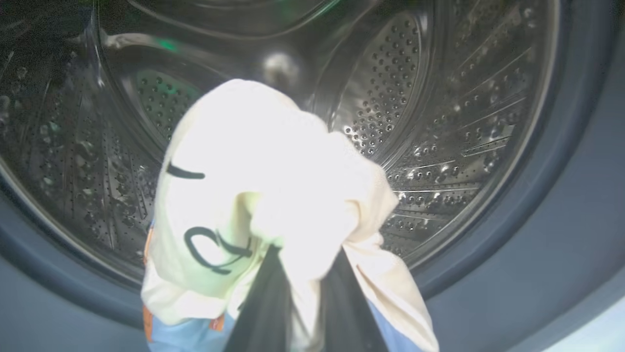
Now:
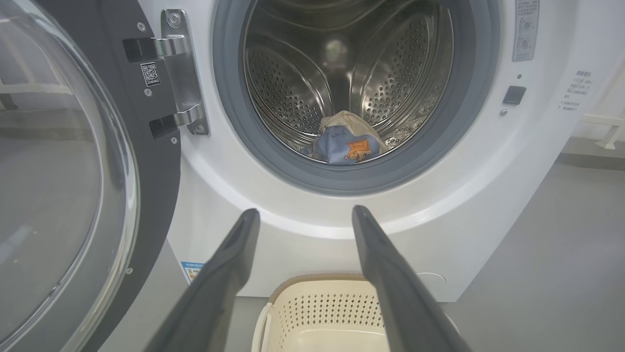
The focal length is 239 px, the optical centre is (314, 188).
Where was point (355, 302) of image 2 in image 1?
out of view
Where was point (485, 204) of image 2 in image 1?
out of view
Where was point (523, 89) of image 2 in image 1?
out of view
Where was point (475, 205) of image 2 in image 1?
out of view
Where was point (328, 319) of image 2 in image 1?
out of view
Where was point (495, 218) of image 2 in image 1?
out of view
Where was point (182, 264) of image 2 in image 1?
out of view
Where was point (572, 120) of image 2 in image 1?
out of view
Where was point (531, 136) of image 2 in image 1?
out of view
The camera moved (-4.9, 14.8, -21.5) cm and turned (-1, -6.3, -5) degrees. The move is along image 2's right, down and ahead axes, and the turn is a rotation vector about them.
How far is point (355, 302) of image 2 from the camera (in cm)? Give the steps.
Match in image 1: out of view, so can't triangulate
Estimated depth ≈ 47.0 cm
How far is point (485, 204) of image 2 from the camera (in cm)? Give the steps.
Match in image 1: out of view, so can't triangulate
Estimated depth ≈ 36.4 cm
